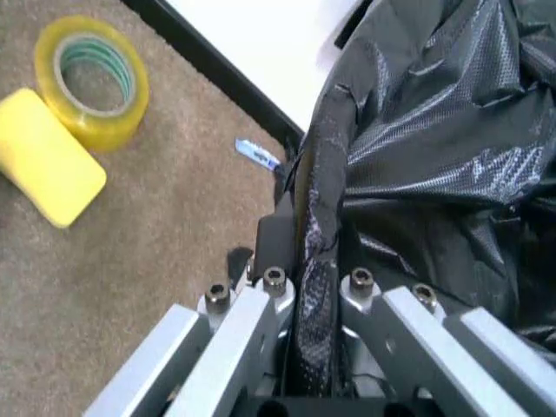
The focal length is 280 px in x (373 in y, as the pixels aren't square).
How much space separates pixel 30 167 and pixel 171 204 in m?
0.164

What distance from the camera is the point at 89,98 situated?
1.230 ft

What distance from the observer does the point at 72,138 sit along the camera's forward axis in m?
0.334

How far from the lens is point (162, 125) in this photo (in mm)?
437

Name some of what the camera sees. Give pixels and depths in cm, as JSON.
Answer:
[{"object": "yellow tape roll", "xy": [91, 79], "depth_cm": 38.0}]

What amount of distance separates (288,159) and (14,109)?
41.8 centimetres

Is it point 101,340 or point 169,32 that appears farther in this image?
point 169,32

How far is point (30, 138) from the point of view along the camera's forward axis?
310mm

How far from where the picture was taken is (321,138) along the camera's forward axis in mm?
109

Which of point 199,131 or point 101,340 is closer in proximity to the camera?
point 101,340

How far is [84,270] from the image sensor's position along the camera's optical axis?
1.125 ft

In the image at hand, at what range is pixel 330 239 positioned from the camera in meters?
0.097

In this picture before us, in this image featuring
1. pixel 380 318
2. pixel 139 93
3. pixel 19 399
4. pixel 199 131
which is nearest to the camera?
pixel 380 318

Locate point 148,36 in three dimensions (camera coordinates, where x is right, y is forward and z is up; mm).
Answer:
(-203, 444, 210)

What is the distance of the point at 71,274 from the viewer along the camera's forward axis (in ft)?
1.102

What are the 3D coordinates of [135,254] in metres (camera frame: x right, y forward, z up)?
(-0.190, 0.378, -0.043)

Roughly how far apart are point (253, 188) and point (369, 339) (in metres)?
0.446

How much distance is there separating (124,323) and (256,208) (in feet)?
0.826
